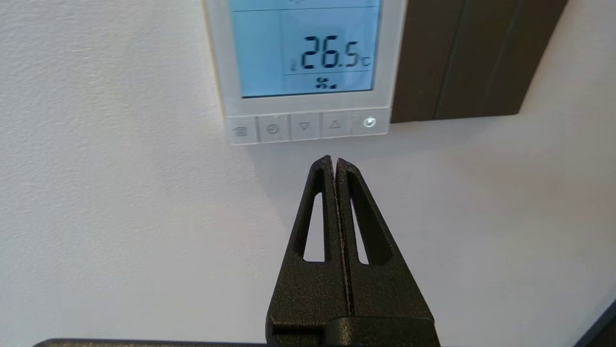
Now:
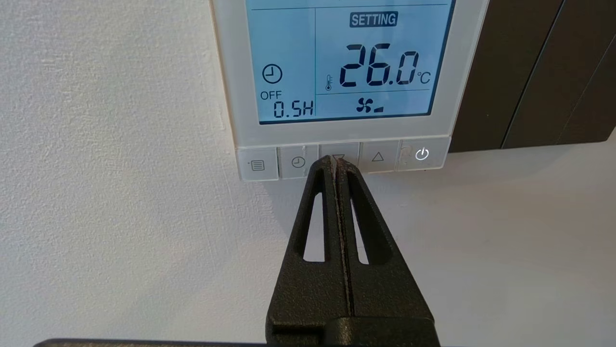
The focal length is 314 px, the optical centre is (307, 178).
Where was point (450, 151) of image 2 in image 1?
[393, 121]
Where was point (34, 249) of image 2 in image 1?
[59, 208]
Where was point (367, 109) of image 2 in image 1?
[324, 86]
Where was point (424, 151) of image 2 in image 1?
[371, 120]
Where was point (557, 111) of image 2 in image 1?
[475, 88]
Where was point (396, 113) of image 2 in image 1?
[346, 89]
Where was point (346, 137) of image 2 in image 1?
[309, 108]
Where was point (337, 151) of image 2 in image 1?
[303, 120]
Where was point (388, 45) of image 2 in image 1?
[336, 37]
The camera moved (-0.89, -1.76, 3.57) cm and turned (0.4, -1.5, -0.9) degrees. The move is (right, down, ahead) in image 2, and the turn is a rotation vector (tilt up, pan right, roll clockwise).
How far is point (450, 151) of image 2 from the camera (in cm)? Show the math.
In image 1: (393, 121)
Lens distortion: small
Corrected for the turn = (393, 121) rotated by (-0.4, 1.5, 0.9) degrees = (403, 124)
Disparity in x = 403 - 450 = -47 px
Pixels from centre = 403 - 307 = 96 px
Depth = (focal length · move right - pixels from centre · move ahead) / disparity = (314 · (-0.89) - 96 · 3.57) / (-47) = (-279.46 - 342.72) / (-47) = -622.18 / (-47) = 13.2 cm
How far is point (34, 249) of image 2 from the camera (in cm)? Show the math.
In image 1: (59, 208)
Lens distortion: small
Corrected for the turn = (59, 208) rotated by (-0.4, 1.5, 0.9) degrees = (71, 206)
Disparity in y = 206 - 249 = -43 px
Pixels from centre = 206 - 178 = 28 px
Depth = (focal length · move down - pixels from centre · move ahead) / disparity = (314 · (-1.76) - 28 · 3.57) / (-43) = (-552.64 - 99.96) / (-43) = -652.6 / (-43) = 15.2 cm
